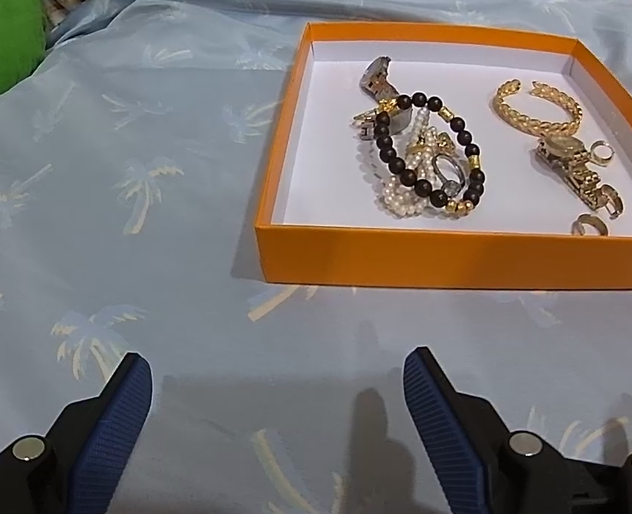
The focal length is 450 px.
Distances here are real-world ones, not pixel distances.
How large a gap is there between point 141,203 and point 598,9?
15.34 inches

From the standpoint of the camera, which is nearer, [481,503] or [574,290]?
[481,503]

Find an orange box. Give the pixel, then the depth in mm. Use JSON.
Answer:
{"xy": [488, 259], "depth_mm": 155}

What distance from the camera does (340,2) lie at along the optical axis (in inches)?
12.53

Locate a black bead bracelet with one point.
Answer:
(429, 149)

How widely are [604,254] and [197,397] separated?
158mm

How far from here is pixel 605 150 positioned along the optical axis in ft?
0.74

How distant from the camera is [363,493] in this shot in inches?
4.71

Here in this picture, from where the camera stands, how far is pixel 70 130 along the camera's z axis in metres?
0.26

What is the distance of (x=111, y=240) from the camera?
19.5 centimetres

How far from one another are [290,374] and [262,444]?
2.6cm

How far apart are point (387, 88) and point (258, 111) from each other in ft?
0.26

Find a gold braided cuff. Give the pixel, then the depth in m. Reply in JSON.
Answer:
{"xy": [539, 109], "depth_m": 0.256}

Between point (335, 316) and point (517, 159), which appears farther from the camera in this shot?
point (517, 159)

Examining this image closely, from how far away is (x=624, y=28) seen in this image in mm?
276

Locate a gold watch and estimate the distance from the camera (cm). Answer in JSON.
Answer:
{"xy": [580, 171], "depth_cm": 20.2}

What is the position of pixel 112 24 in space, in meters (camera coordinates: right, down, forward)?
(-0.214, -0.249, 0.402)

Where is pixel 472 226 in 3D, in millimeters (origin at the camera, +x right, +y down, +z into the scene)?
(70, -13, 193)

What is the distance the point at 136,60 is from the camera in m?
0.33

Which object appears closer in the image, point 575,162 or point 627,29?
point 575,162

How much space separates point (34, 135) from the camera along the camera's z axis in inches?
10.34
